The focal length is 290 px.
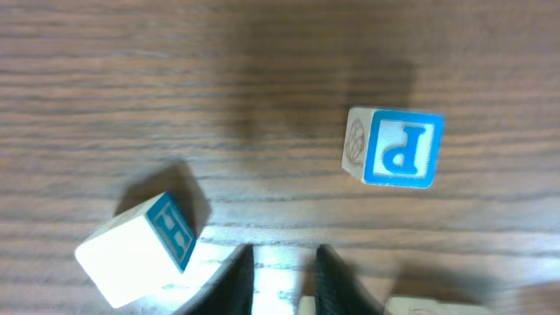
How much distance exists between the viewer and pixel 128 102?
128mm

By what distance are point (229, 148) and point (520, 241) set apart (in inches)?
6.67

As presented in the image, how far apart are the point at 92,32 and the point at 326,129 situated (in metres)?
0.112

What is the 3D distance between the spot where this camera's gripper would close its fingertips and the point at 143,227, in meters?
0.054

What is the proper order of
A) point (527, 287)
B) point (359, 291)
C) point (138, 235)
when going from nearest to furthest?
point (359, 291)
point (138, 235)
point (527, 287)

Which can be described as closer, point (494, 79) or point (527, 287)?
point (494, 79)

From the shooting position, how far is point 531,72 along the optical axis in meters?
0.141

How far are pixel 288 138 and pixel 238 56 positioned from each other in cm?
4.4

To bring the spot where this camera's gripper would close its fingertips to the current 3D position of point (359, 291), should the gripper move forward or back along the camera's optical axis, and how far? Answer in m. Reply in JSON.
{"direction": "back", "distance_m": 0.032}

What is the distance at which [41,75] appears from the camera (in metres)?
0.122

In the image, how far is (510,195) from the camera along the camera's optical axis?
0.503 feet

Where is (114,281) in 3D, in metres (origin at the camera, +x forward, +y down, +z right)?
(0.110, 0.048, -0.065)

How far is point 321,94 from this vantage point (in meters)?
0.135

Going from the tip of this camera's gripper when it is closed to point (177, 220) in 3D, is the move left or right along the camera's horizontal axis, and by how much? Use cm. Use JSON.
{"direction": "left", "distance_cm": 4.8}

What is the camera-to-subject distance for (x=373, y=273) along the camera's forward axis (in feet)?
0.508

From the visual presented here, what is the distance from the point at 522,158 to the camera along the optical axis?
15.0cm

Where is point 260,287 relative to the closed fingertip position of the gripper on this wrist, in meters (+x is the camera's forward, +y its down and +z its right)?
(0.055, 0.035, -0.011)

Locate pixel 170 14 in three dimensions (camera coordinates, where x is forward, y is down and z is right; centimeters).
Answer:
(12.2, -6.2, -4.8)

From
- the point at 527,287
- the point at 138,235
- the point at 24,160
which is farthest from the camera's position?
the point at 527,287

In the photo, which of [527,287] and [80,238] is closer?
[80,238]

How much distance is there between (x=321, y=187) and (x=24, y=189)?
0.140 meters

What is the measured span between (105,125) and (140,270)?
6.7 cm

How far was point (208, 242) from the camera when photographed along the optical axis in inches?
5.65

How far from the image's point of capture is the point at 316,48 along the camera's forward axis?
13.0cm

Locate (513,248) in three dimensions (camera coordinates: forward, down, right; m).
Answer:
(0.160, 0.051, 0.131)

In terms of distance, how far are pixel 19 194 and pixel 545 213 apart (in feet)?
0.890

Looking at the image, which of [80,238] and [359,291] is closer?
[359,291]
